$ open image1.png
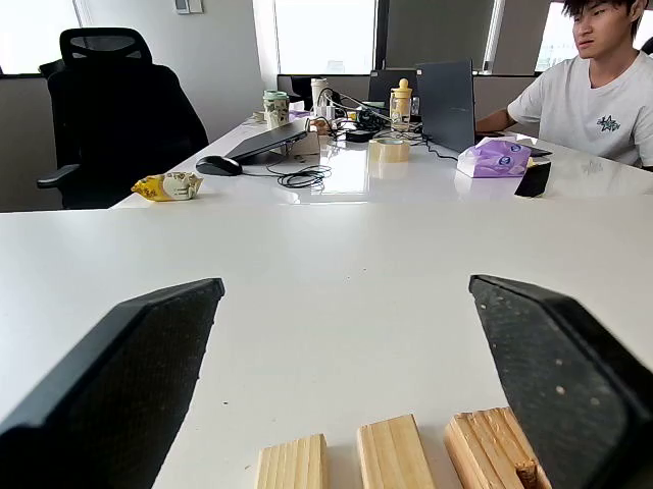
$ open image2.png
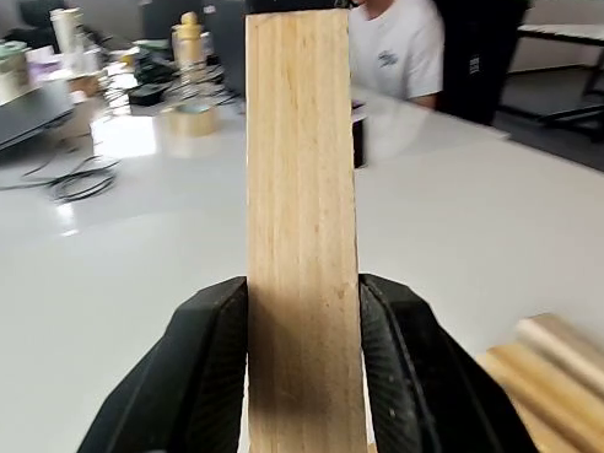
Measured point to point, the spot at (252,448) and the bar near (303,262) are 4.6 cm apart.
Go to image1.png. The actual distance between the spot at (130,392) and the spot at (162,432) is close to 1.6 cm.
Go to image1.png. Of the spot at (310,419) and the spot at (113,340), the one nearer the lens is the spot at (113,340).
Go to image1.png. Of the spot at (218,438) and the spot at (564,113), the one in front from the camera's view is the spot at (218,438).
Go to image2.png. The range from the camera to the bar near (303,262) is 9.0 cm.
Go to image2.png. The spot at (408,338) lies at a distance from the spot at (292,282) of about 3.3 cm.
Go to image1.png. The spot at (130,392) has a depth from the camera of 6.0 cm.
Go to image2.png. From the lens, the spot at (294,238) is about 9.2 cm away.
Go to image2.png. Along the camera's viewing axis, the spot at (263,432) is 8.3 cm out.
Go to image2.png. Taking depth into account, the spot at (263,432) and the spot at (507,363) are 28.0 cm apart.
